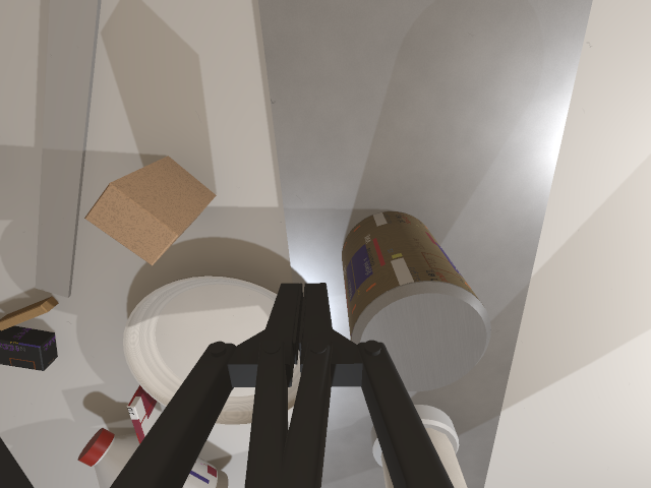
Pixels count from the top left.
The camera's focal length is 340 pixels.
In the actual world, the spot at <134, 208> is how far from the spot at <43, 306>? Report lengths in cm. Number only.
18.2
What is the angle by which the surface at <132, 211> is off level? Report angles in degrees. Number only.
0
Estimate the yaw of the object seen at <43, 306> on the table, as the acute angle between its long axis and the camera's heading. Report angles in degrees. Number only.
69
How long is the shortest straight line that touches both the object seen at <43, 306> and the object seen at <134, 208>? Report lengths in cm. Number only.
14.4
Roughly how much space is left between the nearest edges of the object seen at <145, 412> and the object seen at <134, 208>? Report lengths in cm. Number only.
18.0
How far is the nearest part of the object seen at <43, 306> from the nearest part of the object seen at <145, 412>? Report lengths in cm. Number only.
10.4
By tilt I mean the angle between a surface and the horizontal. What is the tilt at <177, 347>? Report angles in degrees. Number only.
0
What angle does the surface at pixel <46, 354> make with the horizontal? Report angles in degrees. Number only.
88
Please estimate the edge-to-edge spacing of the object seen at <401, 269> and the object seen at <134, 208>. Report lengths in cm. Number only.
10.4
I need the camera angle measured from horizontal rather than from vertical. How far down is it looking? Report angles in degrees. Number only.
65
